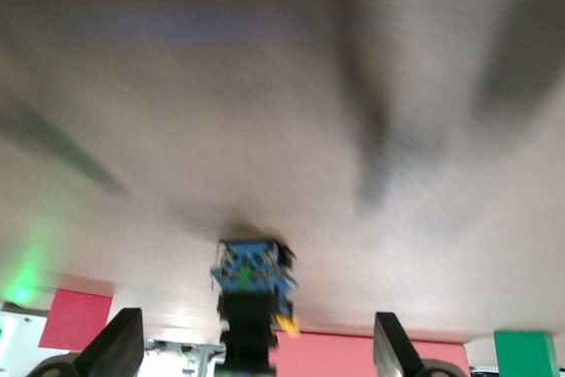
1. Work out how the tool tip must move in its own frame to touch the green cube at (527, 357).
The gripper should go 26.0 cm right, 13.5 cm down and 22.5 cm forward.
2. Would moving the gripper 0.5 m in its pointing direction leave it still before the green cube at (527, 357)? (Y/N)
N
